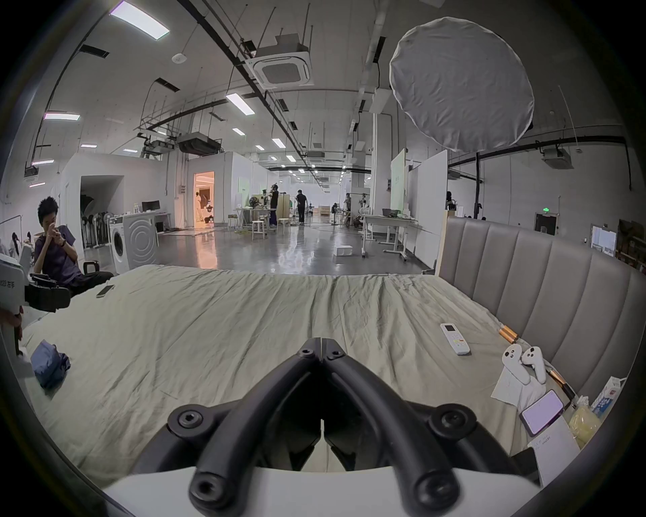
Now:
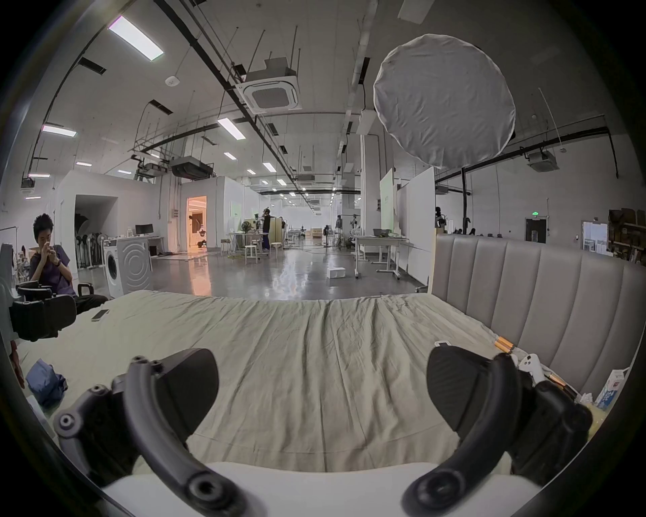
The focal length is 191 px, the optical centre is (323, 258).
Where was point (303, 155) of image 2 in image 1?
[313, 131]
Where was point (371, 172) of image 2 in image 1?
[383, 152]
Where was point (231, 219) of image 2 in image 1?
[238, 195]
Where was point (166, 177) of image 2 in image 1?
[173, 153]
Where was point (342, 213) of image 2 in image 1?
[351, 191]
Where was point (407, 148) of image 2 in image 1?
[422, 128]
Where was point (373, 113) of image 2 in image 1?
[387, 92]
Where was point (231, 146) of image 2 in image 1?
[240, 121]
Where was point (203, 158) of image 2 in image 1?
[211, 133]
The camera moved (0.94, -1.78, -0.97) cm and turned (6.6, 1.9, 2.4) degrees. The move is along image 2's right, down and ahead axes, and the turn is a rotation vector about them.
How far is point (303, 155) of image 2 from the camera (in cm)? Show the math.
Same point in image 1: (313, 131)
Lens distortion: too large to triangulate
Estimated depth ≈ 722.9 cm
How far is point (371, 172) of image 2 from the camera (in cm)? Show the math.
Same point in image 1: (383, 152)
Lens distortion: too large to triangulate
Estimated depth ≈ 553.1 cm
